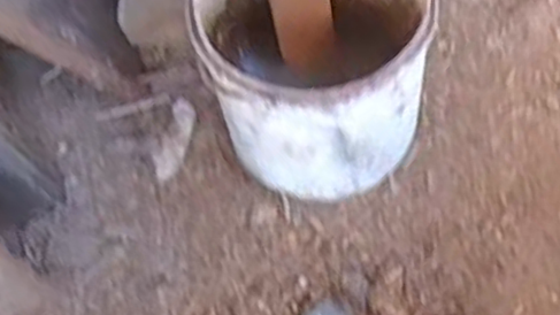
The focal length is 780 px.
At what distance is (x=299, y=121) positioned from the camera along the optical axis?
55.7 cm

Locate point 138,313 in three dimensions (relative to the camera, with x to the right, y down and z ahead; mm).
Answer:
(-119, 132, 680)

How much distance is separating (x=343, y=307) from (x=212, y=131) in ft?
0.677

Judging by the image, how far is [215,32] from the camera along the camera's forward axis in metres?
0.652

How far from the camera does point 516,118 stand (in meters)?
0.703

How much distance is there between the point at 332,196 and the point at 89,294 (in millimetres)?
224

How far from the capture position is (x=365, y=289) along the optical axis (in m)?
0.645

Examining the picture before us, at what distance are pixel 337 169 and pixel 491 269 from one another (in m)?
0.156

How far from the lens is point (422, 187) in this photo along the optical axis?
0.688 metres

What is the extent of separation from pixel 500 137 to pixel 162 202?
0.312 m

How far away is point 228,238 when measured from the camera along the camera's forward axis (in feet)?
2.270

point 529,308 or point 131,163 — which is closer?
point 529,308

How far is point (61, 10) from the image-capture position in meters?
0.691

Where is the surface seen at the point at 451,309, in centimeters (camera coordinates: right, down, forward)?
(14.1, 12.5, 63.5)

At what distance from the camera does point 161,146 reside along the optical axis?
2.423 ft

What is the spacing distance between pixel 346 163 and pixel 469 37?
219 mm

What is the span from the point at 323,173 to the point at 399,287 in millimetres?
114

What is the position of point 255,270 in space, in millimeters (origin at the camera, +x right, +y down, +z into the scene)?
(-20, 96, 673)

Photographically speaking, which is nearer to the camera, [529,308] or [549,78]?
[529,308]

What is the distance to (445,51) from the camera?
74.7cm
